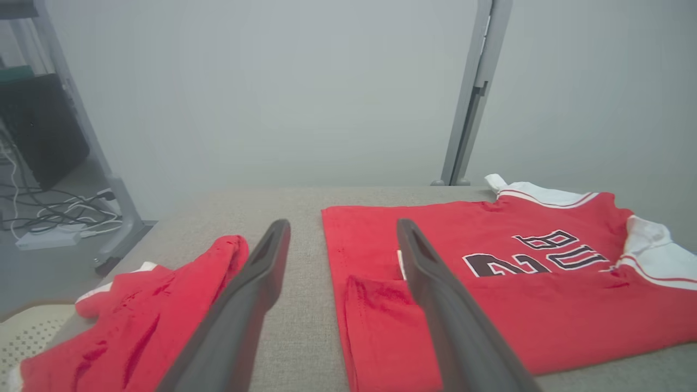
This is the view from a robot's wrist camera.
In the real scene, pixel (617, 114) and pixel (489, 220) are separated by 65.9 cm, point to point.
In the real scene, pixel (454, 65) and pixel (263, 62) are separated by 43.1 cm, point to point.
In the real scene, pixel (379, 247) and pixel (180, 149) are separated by 65.3 cm, point to point.
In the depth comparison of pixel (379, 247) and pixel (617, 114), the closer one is pixel (379, 247).
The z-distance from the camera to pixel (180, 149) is 69.4 cm.
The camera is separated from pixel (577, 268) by 26.0 cm.
